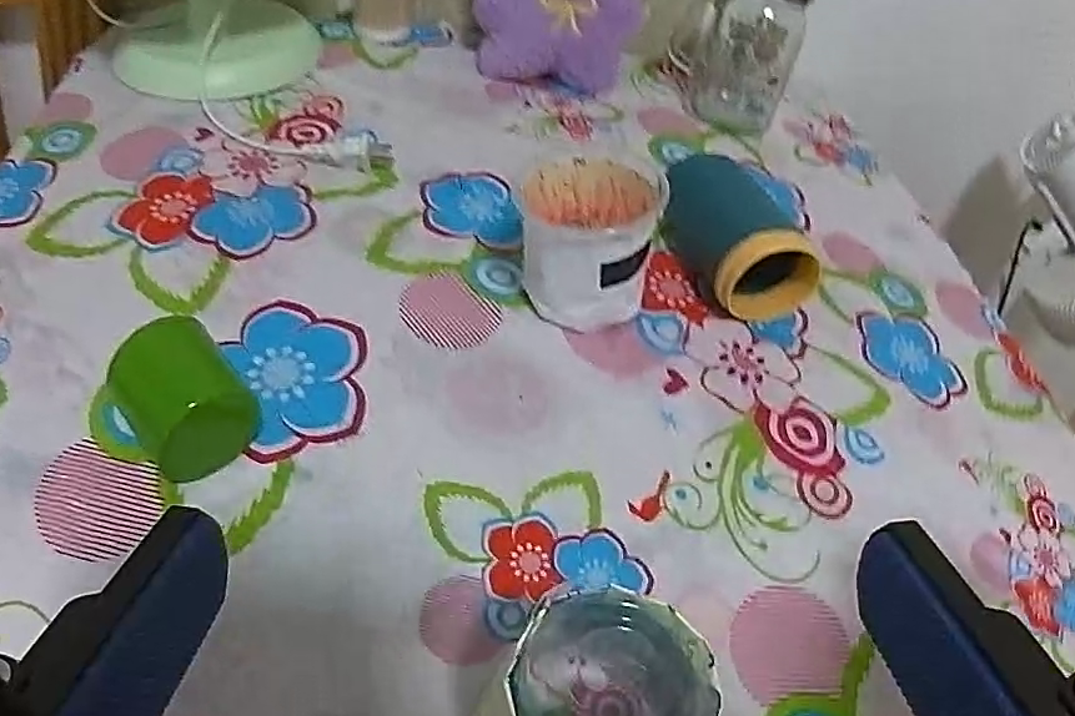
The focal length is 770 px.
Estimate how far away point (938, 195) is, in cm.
90.8
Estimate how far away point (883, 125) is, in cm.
82.6
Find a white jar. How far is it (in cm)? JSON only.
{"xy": [589, 238], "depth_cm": 35.8}
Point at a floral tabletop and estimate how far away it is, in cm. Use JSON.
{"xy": [406, 401], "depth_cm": 34.9}
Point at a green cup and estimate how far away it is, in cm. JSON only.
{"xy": [184, 407], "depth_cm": 26.4}
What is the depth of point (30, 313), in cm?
33.3
